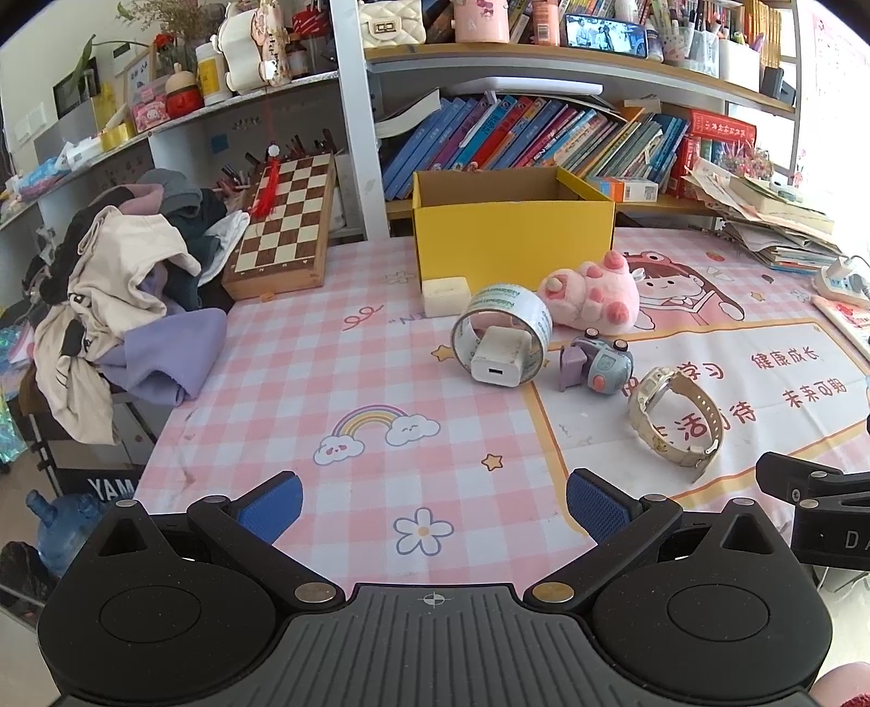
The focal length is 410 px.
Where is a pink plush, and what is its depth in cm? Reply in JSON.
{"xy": [590, 295], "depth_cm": 36.8}
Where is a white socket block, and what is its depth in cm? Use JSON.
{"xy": [503, 352], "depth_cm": 34.2}
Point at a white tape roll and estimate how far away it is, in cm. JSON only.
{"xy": [505, 305], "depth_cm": 31.2}
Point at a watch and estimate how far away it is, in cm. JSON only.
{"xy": [663, 379], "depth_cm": 28.6}
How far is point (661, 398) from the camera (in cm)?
33.0
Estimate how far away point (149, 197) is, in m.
0.47
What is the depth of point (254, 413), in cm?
35.9
